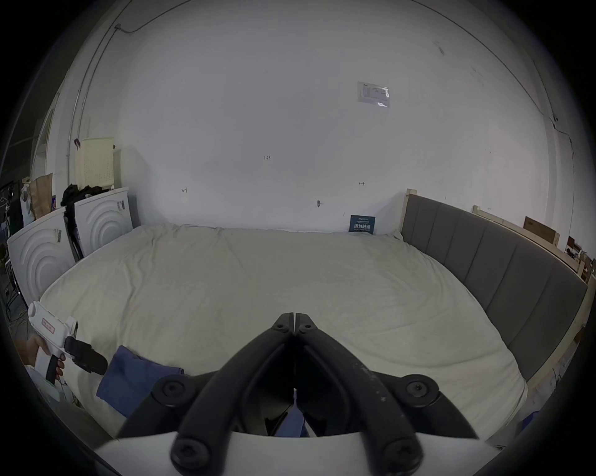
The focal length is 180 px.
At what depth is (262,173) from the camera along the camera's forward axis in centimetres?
105.4

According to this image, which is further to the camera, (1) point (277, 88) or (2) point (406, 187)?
(2) point (406, 187)

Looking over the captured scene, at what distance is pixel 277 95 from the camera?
867mm

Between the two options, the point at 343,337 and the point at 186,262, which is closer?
the point at 343,337

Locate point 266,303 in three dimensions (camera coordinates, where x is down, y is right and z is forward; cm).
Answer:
(18.7, -9.1, 48.3)

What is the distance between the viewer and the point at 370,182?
41.16 inches

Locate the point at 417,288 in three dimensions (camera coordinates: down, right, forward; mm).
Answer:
(179, 426, 518)

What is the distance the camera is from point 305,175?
1050 millimetres

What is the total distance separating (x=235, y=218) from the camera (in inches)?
45.69

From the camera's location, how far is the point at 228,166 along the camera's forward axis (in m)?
1.039

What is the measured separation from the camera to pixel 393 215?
43.78 inches

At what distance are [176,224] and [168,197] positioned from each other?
0.737ft

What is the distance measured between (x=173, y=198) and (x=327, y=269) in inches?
49.17

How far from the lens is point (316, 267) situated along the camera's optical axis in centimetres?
68.3

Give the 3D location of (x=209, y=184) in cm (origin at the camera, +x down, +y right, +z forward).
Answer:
(-37.4, -61.5, 108.3)

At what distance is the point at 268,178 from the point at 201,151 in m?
0.527

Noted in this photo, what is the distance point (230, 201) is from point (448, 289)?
4.170 feet

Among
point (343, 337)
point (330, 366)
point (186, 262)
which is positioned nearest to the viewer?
point (330, 366)

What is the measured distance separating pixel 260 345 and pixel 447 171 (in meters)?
1.567

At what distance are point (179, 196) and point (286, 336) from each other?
141.2cm

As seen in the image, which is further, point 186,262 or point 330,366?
point 186,262

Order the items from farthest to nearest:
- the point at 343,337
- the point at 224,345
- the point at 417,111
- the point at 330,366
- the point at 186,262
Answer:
the point at 417,111
the point at 186,262
the point at 343,337
the point at 224,345
the point at 330,366

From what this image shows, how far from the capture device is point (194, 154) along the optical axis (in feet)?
3.305
